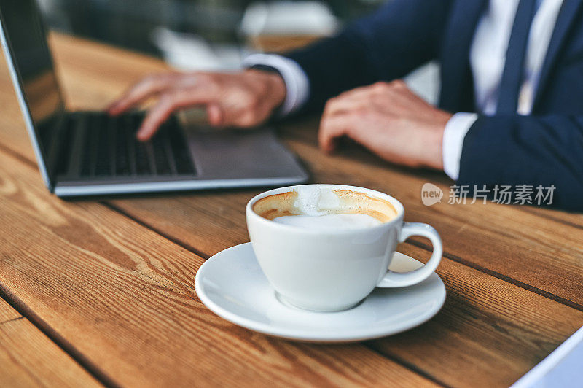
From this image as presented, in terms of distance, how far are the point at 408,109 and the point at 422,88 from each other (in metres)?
1.87

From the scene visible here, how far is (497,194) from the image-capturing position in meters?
0.63

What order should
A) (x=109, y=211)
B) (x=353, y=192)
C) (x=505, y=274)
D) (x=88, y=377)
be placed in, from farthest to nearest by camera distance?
1. (x=109, y=211)
2. (x=505, y=274)
3. (x=353, y=192)
4. (x=88, y=377)

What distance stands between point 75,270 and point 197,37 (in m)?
3.66

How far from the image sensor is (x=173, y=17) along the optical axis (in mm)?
3910

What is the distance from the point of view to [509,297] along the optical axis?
0.41 metres

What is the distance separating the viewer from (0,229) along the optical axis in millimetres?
523

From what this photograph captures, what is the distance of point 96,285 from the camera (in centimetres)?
42

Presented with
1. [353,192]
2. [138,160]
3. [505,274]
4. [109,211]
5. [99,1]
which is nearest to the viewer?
[353,192]

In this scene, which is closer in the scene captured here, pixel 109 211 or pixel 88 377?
pixel 88 377

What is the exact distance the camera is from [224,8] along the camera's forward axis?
12.6ft

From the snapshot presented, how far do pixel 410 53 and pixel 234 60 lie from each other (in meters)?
2.43

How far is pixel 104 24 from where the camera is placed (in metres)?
4.18

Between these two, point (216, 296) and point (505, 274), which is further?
point (505, 274)

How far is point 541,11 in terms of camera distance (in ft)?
2.97

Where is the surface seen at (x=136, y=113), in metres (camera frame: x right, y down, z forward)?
(-0.28, -0.15, 0.92)

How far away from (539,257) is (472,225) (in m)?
0.08

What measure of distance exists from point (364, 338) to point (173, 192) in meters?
0.38

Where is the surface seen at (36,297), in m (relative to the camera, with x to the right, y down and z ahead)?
(-0.20, 0.08, 0.40)

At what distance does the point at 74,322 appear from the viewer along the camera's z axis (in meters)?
0.36

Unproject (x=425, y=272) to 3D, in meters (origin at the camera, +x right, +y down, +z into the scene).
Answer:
(0.10, 0.06, 0.36)

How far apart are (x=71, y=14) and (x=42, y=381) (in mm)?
4451

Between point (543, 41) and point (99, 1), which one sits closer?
point (543, 41)
